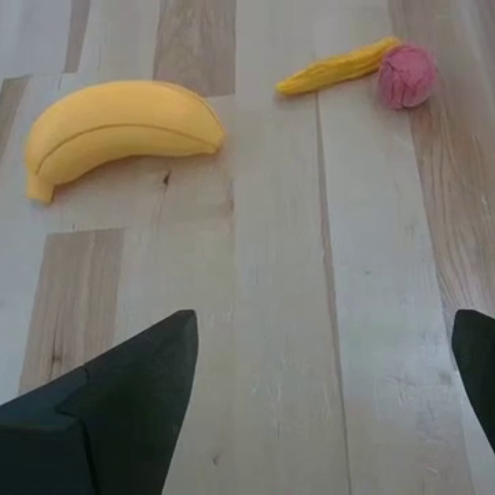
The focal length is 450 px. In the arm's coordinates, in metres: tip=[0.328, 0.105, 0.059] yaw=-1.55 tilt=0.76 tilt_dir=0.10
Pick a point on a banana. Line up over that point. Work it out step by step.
Banana: pixel (120, 118)
Going straight down, the gripper lands at: (325, 371)
Gap right in the picture ~ -0.088 m
Gap up in the picture ~ 0.105 m
Picture right, in the arm's axes = (cos(yaw), sin(yaw)) = (cos(-1.55), sin(-1.55)) = (0.021, -1.000)
Picture up, in the arm's axes = (-sin(yaw), cos(yaw)) = (1.000, 0.021)
Move = gap right * picture right + gap up * picture up = -0.088 * (0.021, -1.000) + 0.105 * (1.000, 0.021) = (0.103, 0.090) m
Target = tip + move = (0.328, 0.105) + (0.103, 0.090) = (0.431, 0.195) m
Distance to move = sqrt(0.103**2 + 0.090**2) = 0.137 m
Lined up already (within 0.02 m)? 0.137 >= 0.02, so no
